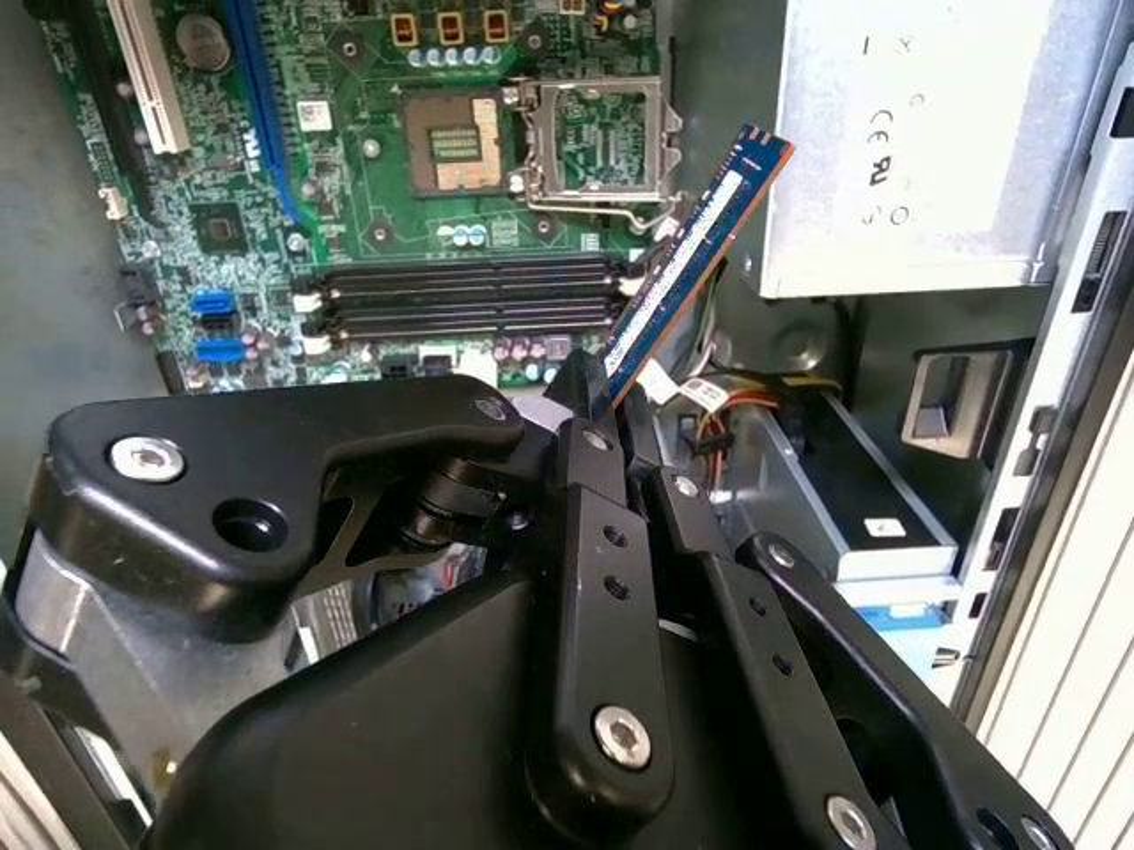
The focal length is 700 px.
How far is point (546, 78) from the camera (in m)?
0.286
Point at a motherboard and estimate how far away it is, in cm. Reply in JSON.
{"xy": [357, 190], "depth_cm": 30.9}
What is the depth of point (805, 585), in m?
0.110
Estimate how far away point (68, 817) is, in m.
0.262
